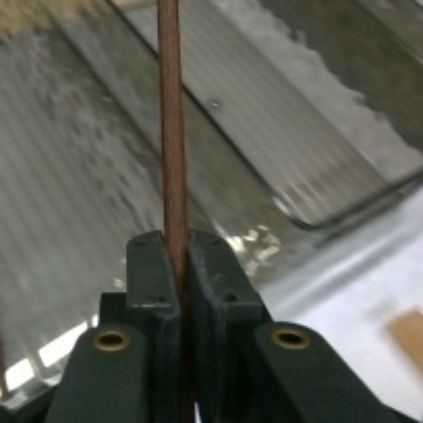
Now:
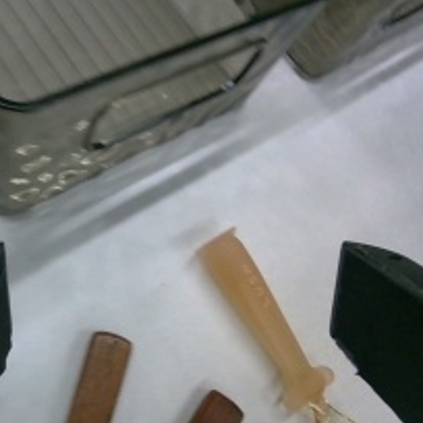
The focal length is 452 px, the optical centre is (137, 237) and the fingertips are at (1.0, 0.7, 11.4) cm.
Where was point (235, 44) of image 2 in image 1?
[413, 182]
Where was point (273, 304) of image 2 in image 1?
out of view
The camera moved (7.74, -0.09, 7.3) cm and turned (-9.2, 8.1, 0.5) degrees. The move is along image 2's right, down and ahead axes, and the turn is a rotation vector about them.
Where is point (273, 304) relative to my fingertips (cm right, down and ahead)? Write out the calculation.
Match in image 1: out of view, so can't triangulate
Estimated depth ≈ 19.4 cm
Right of the camera = (x - centre x) × depth / focal length = (273 - 137) × 19.4 / 452 = 5.8 cm
Down from the camera = (y - centre y) × depth / focal length = (304 - 237) × 19.4 / 452 = 2.9 cm
From the fingertips = (right, down, depth) - fingertips = (5.8, 2.9, 19.4) - (1.0, 0.7, 11.4) = (4.8, 2.2, 8.0) cm
Would the fingertips close on that exact spot? no
